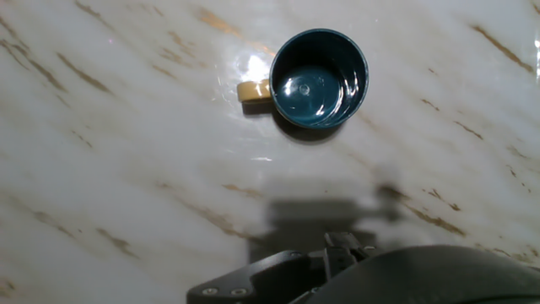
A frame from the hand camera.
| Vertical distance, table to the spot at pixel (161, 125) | 0.0 inches. |
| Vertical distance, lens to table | 16.7 inches. |
